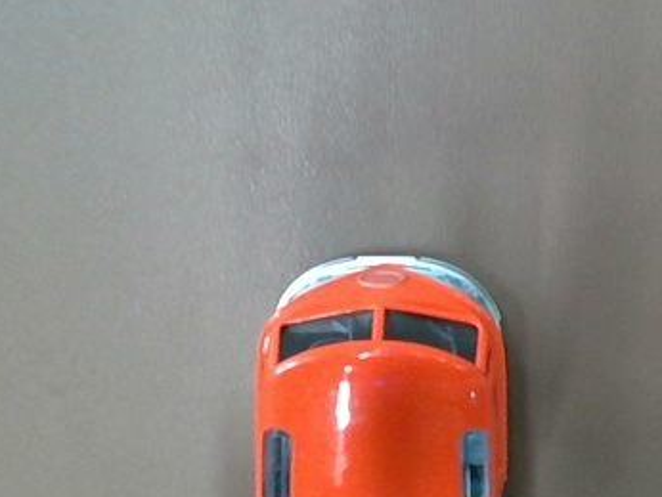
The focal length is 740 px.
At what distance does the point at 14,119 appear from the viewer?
17.9 centimetres

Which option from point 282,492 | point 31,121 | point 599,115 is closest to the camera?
point 282,492

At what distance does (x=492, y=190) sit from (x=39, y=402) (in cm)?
11.7

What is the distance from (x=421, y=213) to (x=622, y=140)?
4.7 centimetres

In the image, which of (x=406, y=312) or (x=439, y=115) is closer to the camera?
(x=406, y=312)

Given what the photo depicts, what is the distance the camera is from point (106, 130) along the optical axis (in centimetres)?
17.5

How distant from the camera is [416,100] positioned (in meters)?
0.164

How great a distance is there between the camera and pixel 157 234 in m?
0.175

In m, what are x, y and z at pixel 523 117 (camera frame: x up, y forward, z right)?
(0.029, 0.160, 0.042)

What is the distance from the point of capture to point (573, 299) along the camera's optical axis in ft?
0.528

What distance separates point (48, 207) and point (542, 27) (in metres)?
0.118

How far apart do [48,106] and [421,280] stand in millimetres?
98

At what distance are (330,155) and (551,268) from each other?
5.6cm

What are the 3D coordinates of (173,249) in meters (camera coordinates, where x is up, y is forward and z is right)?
(0.000, 0.175, -0.035)

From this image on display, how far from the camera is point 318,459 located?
12.2cm

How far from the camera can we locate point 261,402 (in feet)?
0.430

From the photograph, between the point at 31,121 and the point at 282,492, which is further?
the point at 31,121

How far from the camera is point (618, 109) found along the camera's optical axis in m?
0.157

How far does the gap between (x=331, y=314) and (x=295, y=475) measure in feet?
0.091

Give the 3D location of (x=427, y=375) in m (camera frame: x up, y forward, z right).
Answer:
(-0.021, 0.122, 0.016)

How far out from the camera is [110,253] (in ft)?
0.581

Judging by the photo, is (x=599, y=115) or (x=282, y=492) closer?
(x=282, y=492)

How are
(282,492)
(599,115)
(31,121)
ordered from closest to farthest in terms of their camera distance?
(282,492)
(599,115)
(31,121)
